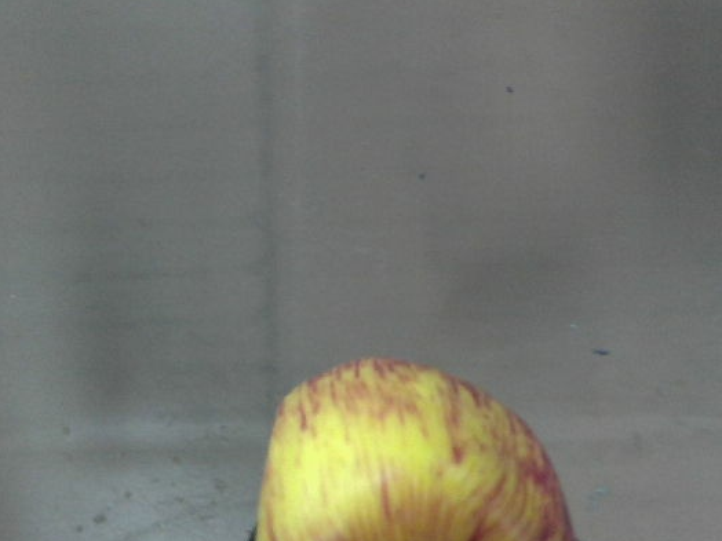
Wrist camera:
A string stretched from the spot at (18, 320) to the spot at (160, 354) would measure 2.4 inches.
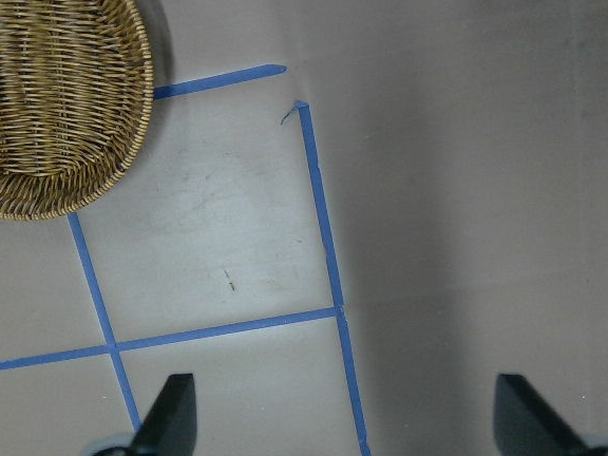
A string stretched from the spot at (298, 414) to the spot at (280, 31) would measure 14.8 inches.
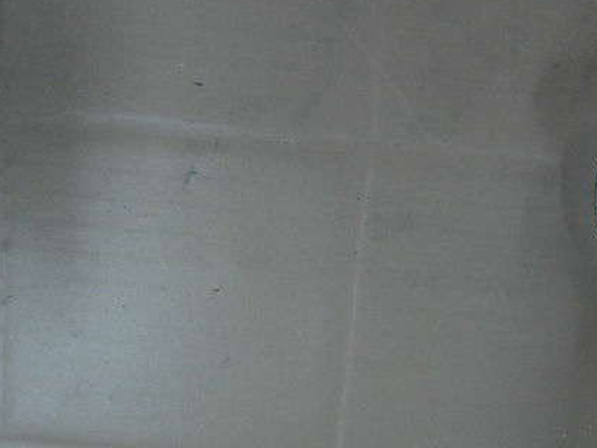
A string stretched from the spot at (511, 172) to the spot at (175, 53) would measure 9.5 inches.
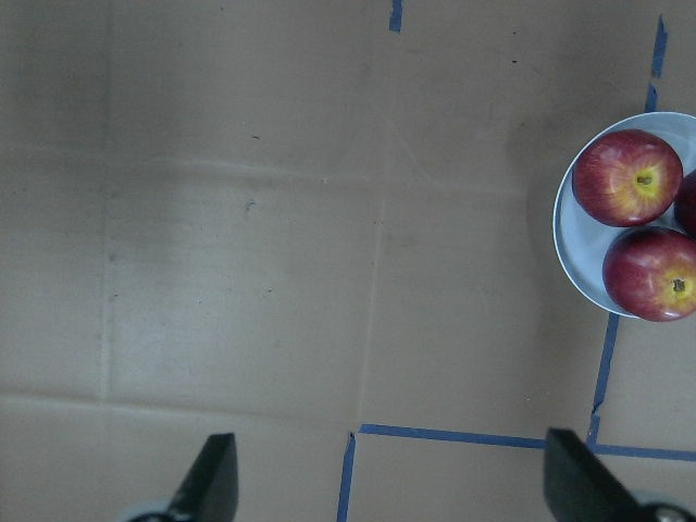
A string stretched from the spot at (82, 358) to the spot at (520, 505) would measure 18.0 inches.
